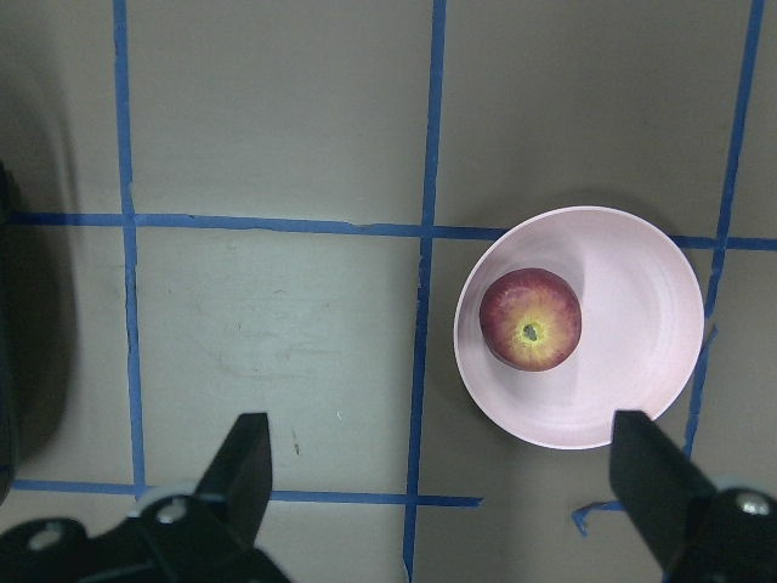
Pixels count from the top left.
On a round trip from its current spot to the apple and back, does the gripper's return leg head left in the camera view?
yes

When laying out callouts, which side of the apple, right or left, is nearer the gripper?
left

